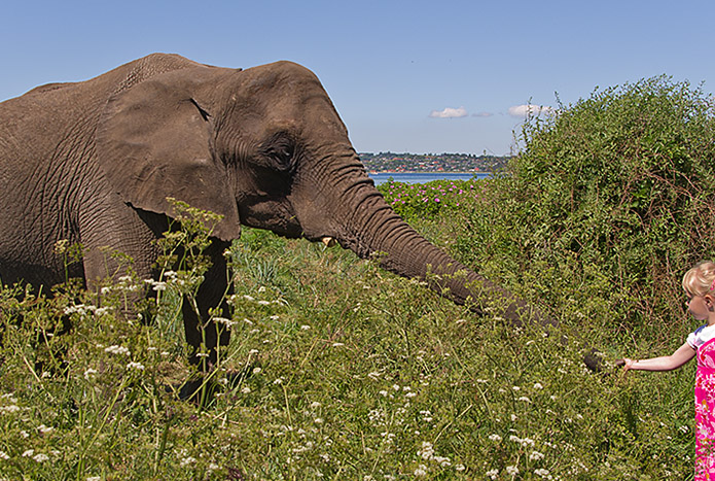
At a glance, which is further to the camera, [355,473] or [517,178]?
[517,178]

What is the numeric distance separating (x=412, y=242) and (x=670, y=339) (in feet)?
8.82

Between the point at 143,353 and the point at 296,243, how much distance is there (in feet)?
26.4

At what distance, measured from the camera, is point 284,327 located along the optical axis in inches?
259

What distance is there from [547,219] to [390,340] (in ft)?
9.19

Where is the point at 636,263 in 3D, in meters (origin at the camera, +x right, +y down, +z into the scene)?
(2.35, 0.19, 6.46)

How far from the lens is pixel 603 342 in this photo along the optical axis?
568 centimetres

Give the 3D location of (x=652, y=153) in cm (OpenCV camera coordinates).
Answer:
(250, -73, 652)

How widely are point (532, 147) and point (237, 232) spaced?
3928mm

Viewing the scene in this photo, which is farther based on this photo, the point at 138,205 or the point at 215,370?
the point at 138,205

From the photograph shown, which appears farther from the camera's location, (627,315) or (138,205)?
(627,315)

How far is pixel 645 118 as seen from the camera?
681 centimetres

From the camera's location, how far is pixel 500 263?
677 cm

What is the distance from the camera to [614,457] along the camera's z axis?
127 inches

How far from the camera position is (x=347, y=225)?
4567 mm

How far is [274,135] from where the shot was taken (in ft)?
14.8

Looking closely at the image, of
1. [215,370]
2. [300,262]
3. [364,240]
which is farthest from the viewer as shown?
[300,262]

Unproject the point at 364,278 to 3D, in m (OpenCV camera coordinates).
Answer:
(0.04, 0.20, 3.92)

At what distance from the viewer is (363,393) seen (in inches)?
130

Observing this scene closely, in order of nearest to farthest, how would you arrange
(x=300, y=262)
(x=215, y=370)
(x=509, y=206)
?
(x=215, y=370) → (x=509, y=206) → (x=300, y=262)

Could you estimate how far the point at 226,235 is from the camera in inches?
174

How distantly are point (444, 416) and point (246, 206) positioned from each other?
2128 millimetres

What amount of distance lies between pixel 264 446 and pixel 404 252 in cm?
199
